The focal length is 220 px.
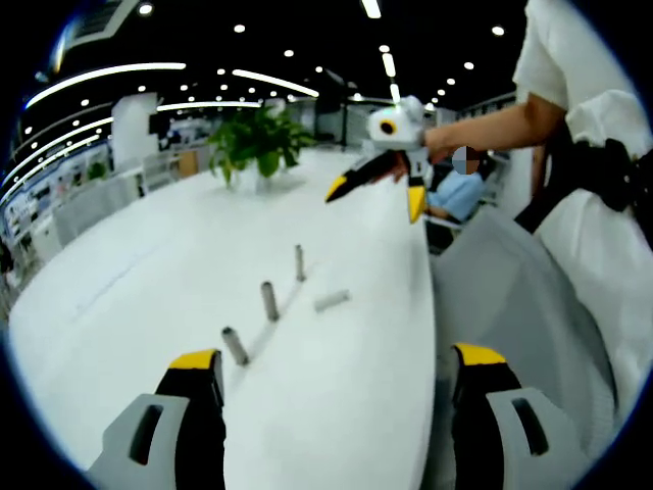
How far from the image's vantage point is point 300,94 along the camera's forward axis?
470.6 centimetres

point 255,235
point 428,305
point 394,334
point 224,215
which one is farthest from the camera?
point 224,215

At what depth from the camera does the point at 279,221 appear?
1.669 feet

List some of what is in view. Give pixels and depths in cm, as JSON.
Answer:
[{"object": "potted plant", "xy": [260, 138], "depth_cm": 57.7}]

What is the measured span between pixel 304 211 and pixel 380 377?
1.484ft

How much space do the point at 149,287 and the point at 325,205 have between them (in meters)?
0.491

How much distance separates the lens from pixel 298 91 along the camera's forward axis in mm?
4607

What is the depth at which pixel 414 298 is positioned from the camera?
1.002 ft

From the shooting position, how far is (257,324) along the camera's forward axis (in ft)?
0.830

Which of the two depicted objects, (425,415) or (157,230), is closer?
(425,415)

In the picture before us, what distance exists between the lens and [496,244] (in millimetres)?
255

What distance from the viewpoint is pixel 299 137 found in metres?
0.654

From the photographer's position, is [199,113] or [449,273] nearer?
[449,273]

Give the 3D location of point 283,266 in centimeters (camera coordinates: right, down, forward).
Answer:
(-8.4, 2.8, 35.7)

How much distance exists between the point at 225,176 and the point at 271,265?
19.28 inches

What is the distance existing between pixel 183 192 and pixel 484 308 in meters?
1.040

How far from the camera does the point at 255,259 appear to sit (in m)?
0.371

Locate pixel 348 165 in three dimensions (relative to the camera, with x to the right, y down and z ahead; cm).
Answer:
(8.8, -48.8, 118.7)
